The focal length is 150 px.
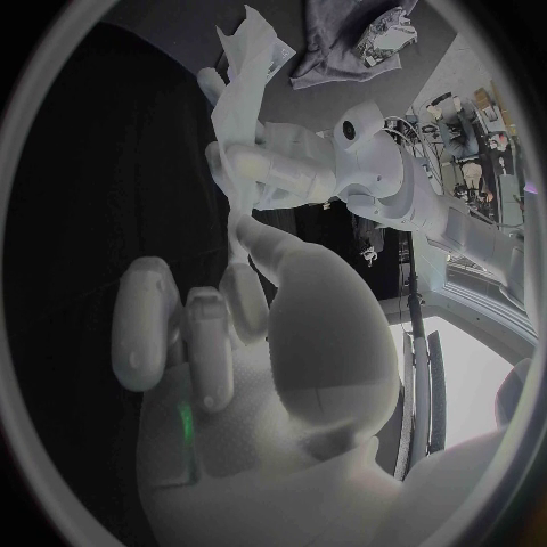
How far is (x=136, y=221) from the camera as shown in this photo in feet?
1.20

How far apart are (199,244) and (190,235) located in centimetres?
5.7

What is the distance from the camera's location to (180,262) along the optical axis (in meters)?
0.52

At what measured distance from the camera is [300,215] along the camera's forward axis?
235.7 cm

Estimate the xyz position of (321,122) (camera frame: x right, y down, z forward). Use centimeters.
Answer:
(19.5, -45.1, 45.0)

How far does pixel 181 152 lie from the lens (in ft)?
1.65

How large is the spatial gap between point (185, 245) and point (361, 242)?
2.41m

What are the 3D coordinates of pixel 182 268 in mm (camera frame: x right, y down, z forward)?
(-331, -14, 531)

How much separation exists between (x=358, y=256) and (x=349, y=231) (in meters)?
0.36

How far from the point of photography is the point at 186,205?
546 millimetres

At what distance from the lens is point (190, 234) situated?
1.879ft

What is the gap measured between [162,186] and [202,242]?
0.26m

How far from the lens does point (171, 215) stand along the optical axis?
0.48 m

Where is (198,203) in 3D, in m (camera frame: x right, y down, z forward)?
(-0.314, -0.247, 0.612)

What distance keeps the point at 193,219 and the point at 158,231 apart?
0.554 feet

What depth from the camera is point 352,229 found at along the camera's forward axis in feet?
7.52

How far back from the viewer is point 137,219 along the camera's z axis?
368mm
